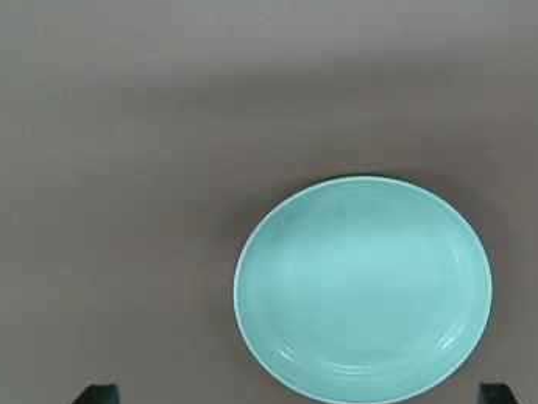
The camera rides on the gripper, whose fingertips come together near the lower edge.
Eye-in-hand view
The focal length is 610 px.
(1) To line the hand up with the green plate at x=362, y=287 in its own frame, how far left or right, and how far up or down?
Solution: 1.1 in to the right and 2.4 in down
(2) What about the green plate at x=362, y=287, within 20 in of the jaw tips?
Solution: Yep
